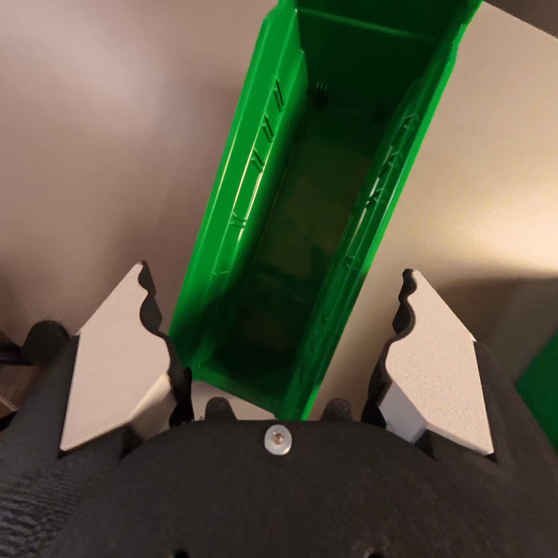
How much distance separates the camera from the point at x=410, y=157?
Around 12.4 cm.
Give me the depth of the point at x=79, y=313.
Roughly 29.3 cm.
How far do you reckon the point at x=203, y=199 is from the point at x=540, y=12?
I get 32.6 cm.
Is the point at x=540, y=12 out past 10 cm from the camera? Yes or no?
Yes.
